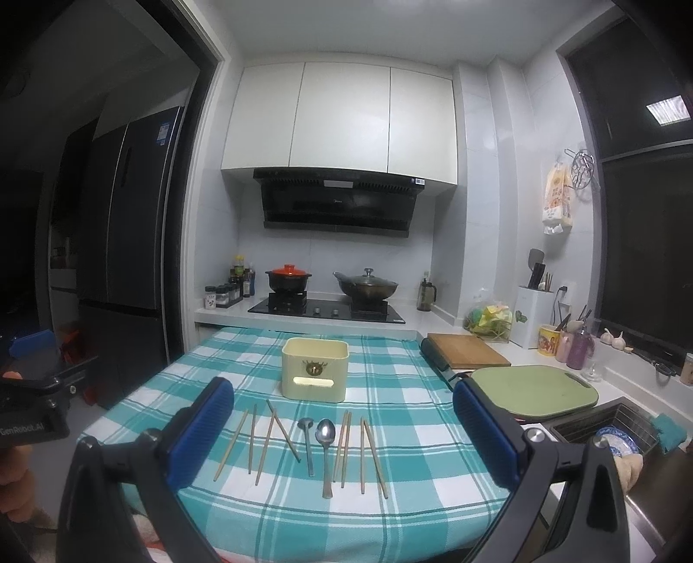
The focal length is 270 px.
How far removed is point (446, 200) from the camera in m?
1.38

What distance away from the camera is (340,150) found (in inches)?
46.31

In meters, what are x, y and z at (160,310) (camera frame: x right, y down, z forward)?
(-0.860, 0.050, 1.055)

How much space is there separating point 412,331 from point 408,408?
54.5 centimetres

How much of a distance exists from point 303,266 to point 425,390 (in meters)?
1.16

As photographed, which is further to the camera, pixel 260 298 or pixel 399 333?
pixel 260 298

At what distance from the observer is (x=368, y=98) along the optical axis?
112.1 centimetres

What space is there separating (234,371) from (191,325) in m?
0.54

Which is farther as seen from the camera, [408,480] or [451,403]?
[451,403]

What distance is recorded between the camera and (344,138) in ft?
3.82

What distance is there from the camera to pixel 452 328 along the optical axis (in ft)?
3.83

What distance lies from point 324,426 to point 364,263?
1.26 metres

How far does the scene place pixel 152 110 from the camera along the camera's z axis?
89.4 centimetres

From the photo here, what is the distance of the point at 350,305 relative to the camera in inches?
60.39

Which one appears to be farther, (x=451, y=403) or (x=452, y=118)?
(x=452, y=118)

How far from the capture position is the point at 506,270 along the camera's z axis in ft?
3.50

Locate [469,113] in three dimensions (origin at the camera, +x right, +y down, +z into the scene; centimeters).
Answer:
(67.0, -97.6, 102.4)
